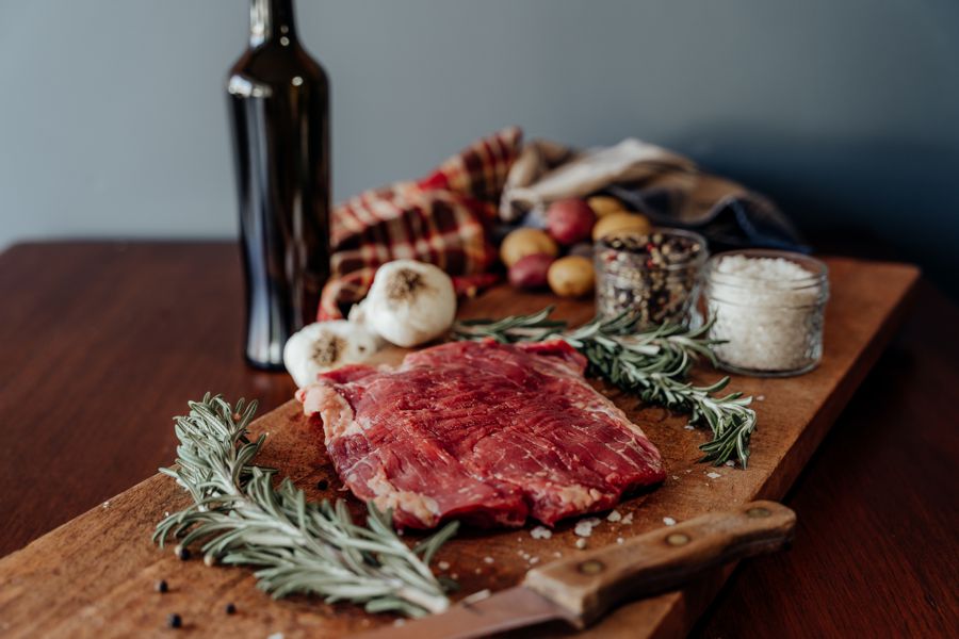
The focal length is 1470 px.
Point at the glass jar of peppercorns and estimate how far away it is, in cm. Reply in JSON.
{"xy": [649, 275], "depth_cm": 96.2}
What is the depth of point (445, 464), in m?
0.767
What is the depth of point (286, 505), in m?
0.729
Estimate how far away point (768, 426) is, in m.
0.846
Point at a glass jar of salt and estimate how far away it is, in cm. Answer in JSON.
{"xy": [766, 311], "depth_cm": 90.4}
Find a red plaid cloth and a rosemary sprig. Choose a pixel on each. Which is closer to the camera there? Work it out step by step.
Red plaid cloth: pixel (422, 224), depth ≈ 115.1 cm
Rosemary sprig: pixel (290, 523), depth ≈ 71.7 cm
Compare the depths: 71.7 < 115.1
Closer to the camera: rosemary sprig
